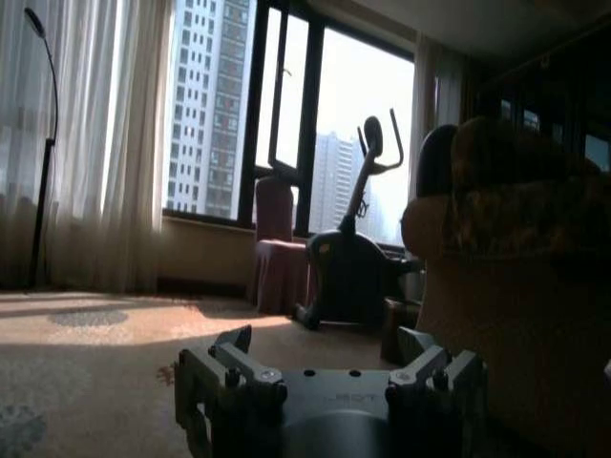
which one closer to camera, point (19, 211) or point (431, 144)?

point (431, 144)

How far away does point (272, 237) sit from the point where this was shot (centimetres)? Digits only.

297

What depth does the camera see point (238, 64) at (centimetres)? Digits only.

309

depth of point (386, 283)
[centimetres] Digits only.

251

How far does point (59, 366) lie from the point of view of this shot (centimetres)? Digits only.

112

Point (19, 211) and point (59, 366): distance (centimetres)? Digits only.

176

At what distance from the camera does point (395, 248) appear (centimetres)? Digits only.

367

